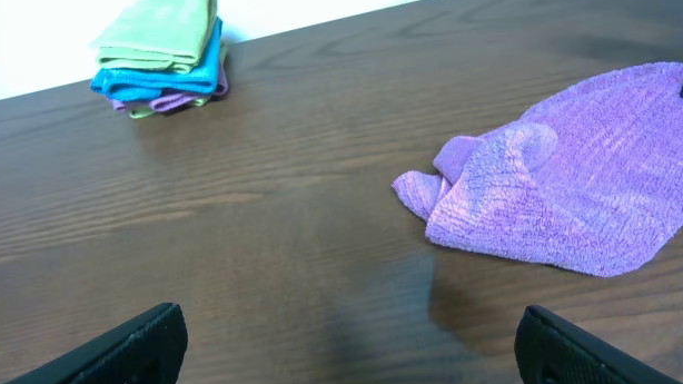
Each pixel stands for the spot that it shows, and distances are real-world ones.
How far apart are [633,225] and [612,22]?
0.341 metres

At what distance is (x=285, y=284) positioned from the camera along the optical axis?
25.7 cm

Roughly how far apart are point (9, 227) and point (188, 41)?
0.825 ft

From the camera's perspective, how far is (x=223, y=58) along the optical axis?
1.567ft

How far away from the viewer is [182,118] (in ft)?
1.423

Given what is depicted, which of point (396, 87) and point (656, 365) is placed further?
point (396, 87)

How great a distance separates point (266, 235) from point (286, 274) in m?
0.043

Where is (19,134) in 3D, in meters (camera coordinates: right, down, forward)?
(-0.418, -0.075, 0.473)

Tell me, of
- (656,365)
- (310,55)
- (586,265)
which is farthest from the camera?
(310,55)

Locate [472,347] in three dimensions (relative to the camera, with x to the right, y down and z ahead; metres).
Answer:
(0.077, 0.091, 0.208)

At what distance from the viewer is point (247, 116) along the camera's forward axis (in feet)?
1.362

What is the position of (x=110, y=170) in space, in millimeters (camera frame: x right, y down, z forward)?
(-245, -22, 385)

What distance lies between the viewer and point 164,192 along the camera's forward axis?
0.347 meters

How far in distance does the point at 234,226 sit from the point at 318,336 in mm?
123

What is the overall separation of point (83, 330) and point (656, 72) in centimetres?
46.0

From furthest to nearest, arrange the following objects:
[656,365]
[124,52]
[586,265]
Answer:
[124,52] > [586,265] > [656,365]

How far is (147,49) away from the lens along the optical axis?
37.8cm

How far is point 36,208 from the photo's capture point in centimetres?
36.0

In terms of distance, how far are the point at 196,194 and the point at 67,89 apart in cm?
38.2

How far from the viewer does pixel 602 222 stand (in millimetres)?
228

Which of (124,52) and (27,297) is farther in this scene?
(124,52)

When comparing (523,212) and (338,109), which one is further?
(338,109)

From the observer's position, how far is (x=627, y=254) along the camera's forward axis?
218 mm
